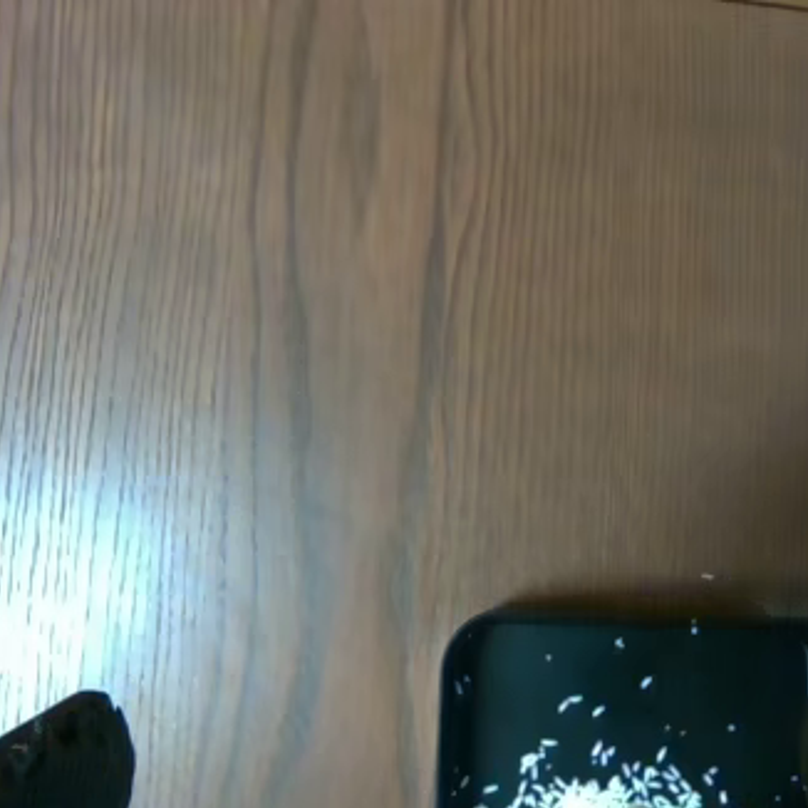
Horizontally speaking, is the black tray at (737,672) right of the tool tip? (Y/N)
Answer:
Y
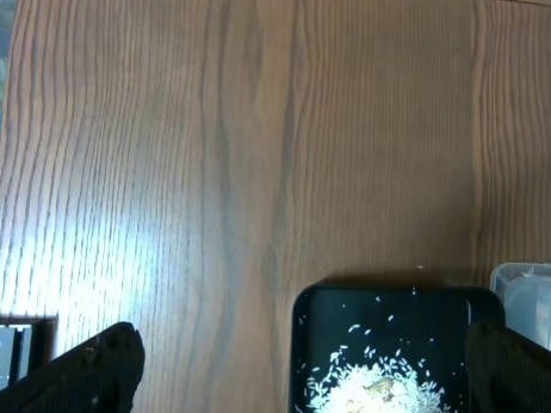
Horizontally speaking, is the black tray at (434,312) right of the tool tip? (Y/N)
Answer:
Y
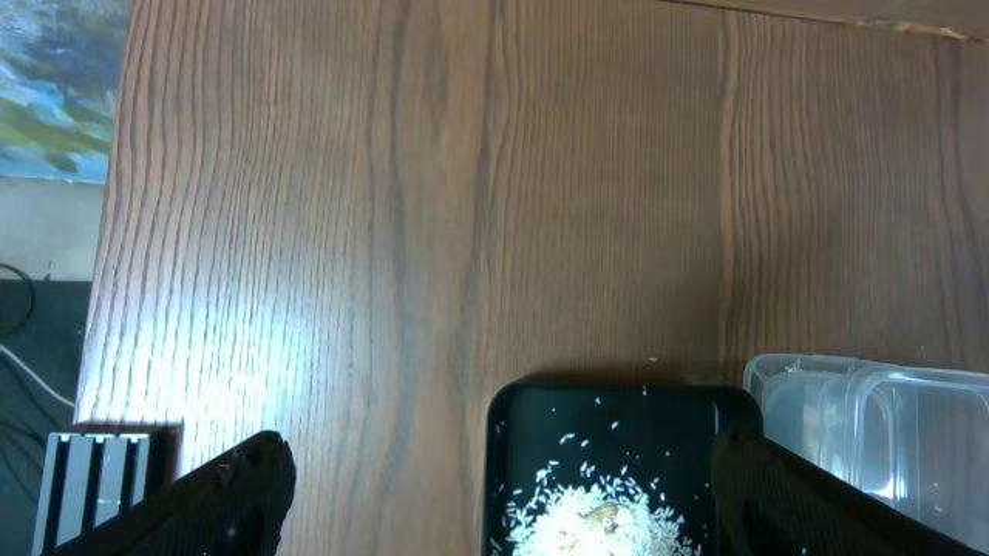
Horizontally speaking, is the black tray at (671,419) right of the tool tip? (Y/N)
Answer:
Y
